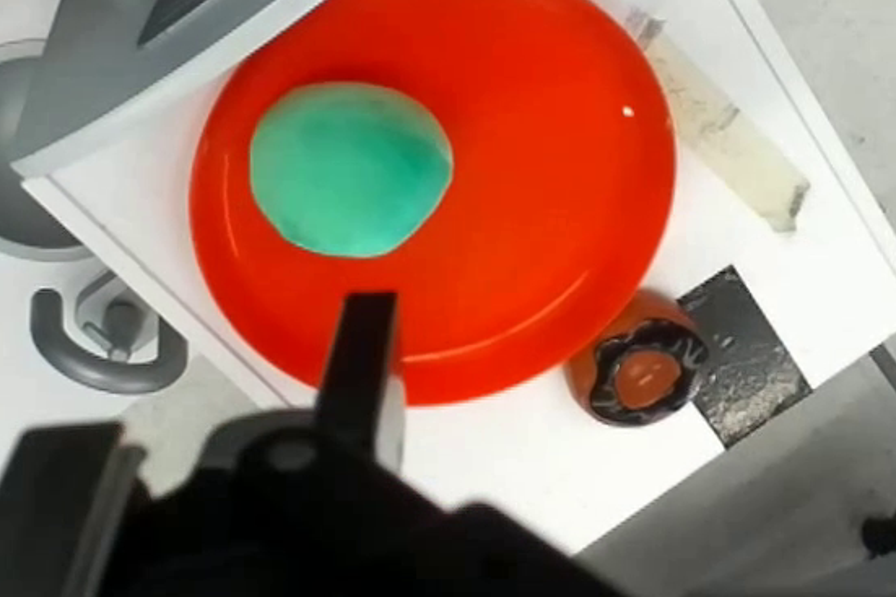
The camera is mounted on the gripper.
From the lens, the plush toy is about 390 millimetres away.
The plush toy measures 68 millimetres across.
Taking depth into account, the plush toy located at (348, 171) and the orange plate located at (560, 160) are 103 millimetres apart.
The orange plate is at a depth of 464 millimetres.
